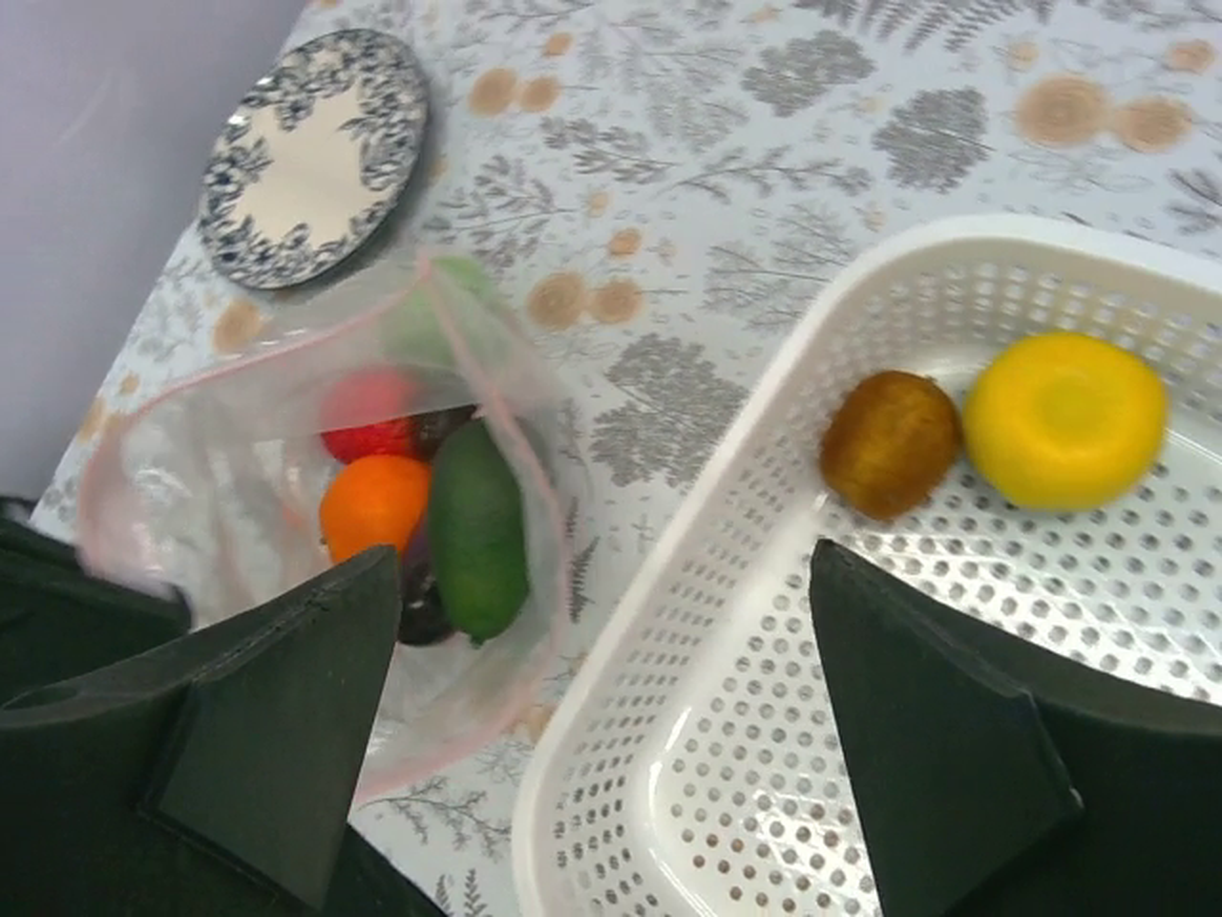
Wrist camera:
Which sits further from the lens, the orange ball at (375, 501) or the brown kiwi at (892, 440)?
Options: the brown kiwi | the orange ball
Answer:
the orange ball
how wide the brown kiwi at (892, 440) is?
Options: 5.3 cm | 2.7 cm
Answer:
5.3 cm
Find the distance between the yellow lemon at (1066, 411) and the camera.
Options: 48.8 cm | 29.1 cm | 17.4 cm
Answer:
29.1 cm
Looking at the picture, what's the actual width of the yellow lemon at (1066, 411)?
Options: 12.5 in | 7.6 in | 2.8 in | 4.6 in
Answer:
2.8 in
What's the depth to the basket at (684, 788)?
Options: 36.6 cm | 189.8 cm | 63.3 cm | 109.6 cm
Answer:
36.6 cm
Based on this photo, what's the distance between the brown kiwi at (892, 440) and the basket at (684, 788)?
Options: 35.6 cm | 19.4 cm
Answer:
19.4 cm
